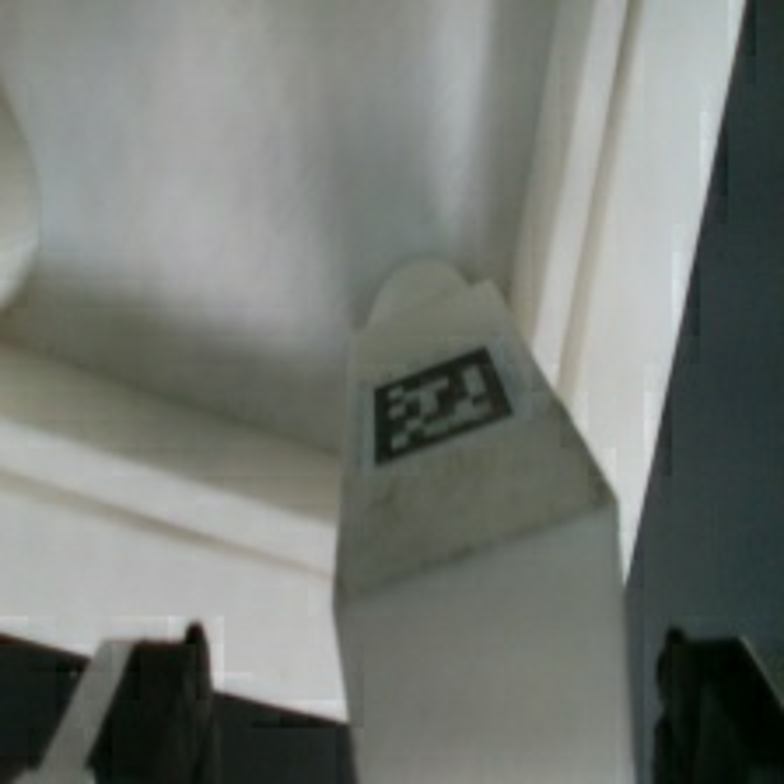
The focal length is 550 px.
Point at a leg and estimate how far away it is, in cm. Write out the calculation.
Location: (449, 526)
Edge pixels: (342, 535), (614, 517)
Size in pixels = sqrt((614 - 342)^2 + (535 - 517)^2) = 273 px
Actual size ≈ 3.0 cm
Distance = focal length * actual size / size in pixels = 550 * 3.0 / 273 = 6.0 cm
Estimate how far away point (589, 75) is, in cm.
11.0
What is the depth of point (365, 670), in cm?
5.8
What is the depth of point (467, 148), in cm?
13.6
